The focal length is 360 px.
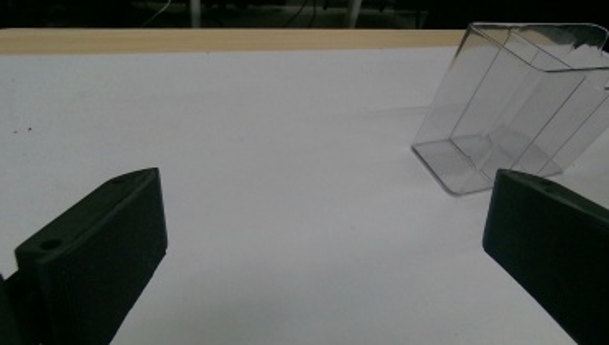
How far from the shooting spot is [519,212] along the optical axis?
0.089 meters

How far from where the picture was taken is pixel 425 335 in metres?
0.183

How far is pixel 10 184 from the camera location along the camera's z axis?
207 millimetres

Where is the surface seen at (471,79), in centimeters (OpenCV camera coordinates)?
(10.7, -5.9, 22.9)

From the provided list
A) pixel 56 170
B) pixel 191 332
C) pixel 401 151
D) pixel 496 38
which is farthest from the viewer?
pixel 401 151

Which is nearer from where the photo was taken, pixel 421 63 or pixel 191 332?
pixel 191 332

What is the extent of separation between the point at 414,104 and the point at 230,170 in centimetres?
19.8

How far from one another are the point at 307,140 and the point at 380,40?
28.2 centimetres

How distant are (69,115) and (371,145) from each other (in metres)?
0.228

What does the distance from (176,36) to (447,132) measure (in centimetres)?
31.4

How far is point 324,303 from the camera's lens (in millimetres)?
187

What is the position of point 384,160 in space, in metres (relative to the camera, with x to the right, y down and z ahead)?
(0.063, -0.010, 0.279)

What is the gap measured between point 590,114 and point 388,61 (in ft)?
0.681

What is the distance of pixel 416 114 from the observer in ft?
1.097

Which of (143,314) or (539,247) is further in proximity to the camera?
(143,314)

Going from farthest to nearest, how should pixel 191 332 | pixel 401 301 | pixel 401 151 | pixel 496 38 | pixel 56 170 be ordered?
pixel 401 151
pixel 496 38
pixel 56 170
pixel 401 301
pixel 191 332

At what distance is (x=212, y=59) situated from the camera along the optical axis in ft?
1.131

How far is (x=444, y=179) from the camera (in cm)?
27.1

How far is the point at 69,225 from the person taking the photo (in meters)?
0.064

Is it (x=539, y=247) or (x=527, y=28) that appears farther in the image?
(x=527, y=28)

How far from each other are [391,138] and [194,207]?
0.559 feet

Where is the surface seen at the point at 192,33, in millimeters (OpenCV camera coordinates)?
(-131, -163, 420)

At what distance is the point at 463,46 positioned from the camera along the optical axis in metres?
0.230
